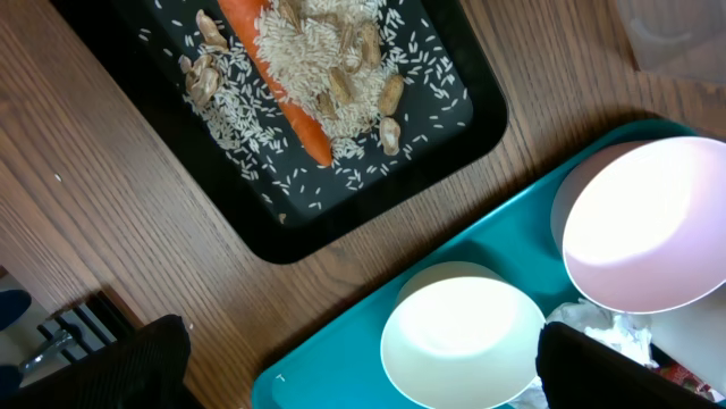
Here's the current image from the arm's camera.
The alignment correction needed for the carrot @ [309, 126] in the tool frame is 4cm left and 1cm up.
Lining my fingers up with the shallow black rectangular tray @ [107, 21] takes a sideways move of 16cm left.
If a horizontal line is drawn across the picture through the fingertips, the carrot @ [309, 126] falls above it.
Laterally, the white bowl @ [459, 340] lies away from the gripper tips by 8cm right.
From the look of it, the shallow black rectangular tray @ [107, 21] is 23cm from the camera.
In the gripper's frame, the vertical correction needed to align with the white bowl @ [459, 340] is 17cm down.
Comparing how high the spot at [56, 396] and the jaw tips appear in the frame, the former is lower.
